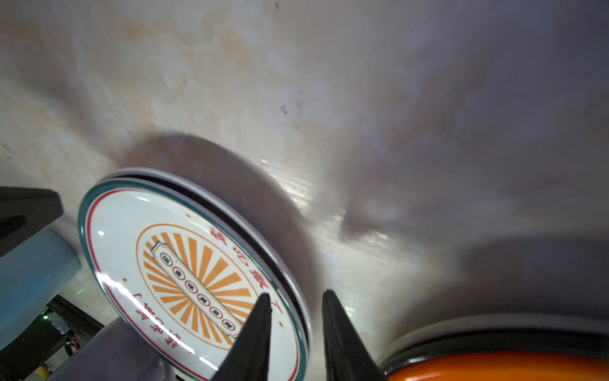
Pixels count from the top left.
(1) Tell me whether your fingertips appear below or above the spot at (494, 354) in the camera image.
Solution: above
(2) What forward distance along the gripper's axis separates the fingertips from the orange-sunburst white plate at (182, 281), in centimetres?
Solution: around 5.0 cm
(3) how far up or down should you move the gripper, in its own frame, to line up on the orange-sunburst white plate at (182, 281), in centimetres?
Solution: down by 4.6 cm
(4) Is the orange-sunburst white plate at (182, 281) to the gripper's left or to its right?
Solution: left
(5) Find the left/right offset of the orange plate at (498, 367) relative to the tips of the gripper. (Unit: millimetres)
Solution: right by 70 mm
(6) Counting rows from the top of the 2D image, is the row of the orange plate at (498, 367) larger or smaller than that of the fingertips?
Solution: larger
